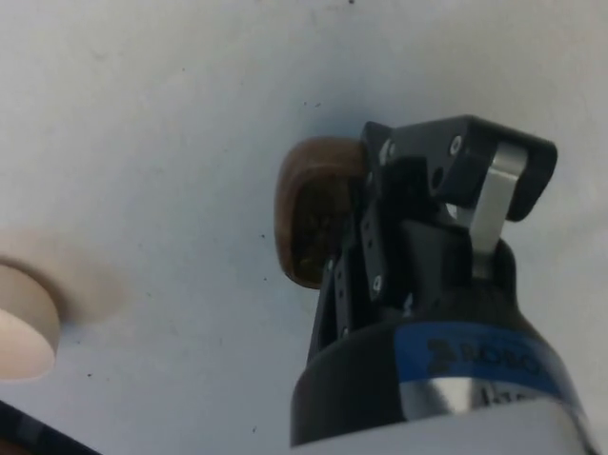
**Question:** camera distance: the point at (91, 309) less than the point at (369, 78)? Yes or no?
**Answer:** No.

